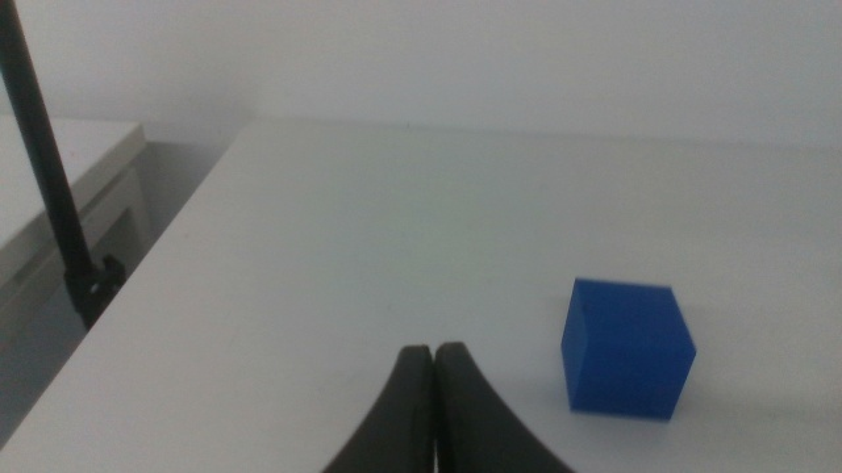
Would a sideways shift to the camera's left take the gripper away from or toward the blue cube at [626, 348]? Return JSON. Answer: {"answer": "away from"}
Moving the blue cube at [626, 348] the least distance sideways to touch a side border, which border, left or right, would it touch? Return JSON. Answer: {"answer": "right"}
